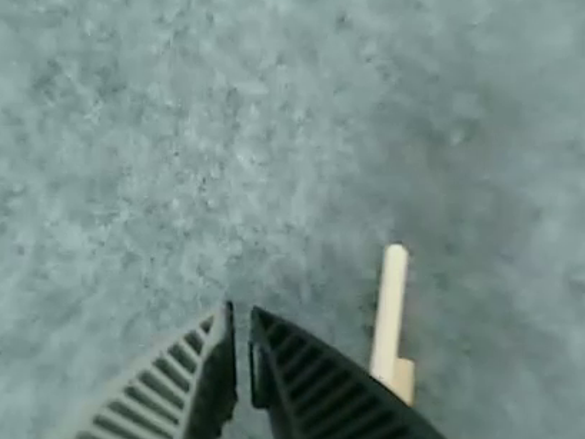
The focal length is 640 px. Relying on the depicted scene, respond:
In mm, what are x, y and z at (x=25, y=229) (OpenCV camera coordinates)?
(-57, 2, 140)

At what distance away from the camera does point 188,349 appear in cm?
11.2

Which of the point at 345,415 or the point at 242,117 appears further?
the point at 242,117

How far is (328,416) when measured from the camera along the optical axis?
9.7 cm

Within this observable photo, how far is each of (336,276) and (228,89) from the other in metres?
0.052

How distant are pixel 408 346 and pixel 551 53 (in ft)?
0.293

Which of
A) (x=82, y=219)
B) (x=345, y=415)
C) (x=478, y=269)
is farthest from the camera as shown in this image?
(x=478, y=269)

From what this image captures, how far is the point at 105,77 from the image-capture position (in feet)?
0.486

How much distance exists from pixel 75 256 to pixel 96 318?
0.047ft

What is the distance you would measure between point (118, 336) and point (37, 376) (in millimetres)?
18

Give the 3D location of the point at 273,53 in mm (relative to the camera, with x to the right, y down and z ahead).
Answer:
(-4, -40, 158)

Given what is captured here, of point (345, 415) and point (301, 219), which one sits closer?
point (345, 415)

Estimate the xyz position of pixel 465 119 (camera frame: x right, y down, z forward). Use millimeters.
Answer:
(45, -26, 169)

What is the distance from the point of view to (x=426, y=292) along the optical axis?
0.161 meters

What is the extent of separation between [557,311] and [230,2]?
4.52 inches

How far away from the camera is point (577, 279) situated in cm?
17.2

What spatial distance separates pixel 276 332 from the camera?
4.77 inches

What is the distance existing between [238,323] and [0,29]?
3.27 inches

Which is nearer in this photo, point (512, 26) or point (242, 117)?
point (242, 117)

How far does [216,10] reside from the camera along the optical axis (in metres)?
0.156

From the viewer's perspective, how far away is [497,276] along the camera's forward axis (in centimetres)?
16.6

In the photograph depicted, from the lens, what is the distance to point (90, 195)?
0.144 meters

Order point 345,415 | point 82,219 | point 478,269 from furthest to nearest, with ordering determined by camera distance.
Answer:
point 478,269 → point 82,219 → point 345,415
